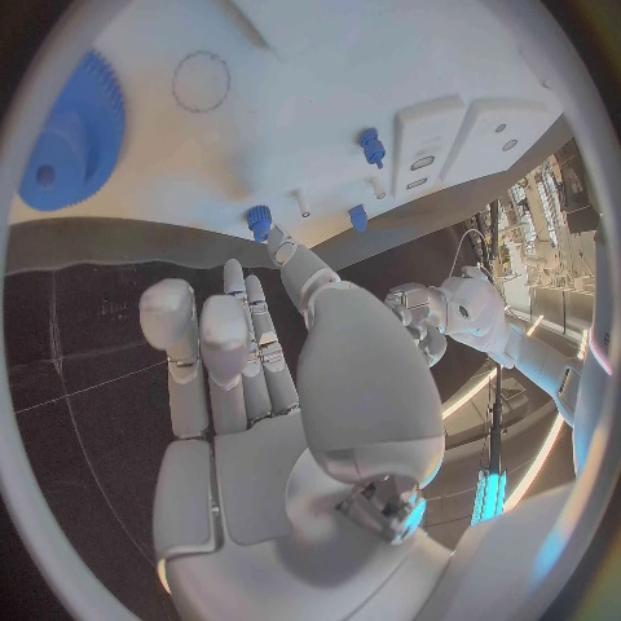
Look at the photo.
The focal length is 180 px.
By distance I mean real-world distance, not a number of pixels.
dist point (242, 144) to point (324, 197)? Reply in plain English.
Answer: The distance is about 104mm.
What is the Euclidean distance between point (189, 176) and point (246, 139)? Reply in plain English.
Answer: I'd say 40mm.
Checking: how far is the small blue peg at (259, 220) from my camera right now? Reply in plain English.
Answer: It's roughly 140mm from the lens.
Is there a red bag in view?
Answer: no
